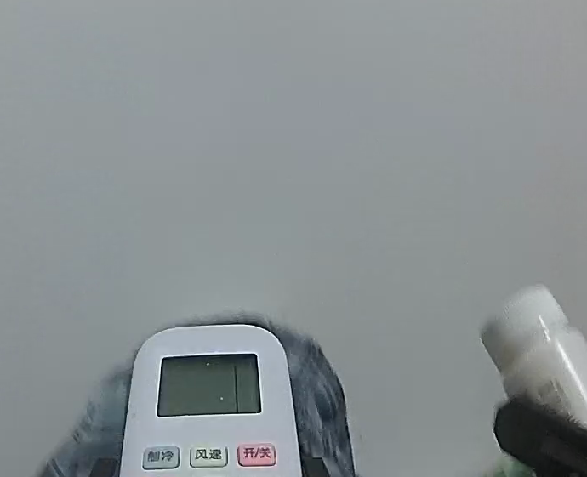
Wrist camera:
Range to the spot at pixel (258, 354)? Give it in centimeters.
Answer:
12.9
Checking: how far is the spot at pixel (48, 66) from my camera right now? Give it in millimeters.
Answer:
398
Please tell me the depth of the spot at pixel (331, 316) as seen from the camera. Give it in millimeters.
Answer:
493
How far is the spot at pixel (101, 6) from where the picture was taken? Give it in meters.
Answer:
0.412
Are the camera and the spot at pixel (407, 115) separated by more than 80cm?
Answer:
No
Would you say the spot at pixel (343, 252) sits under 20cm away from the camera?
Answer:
No
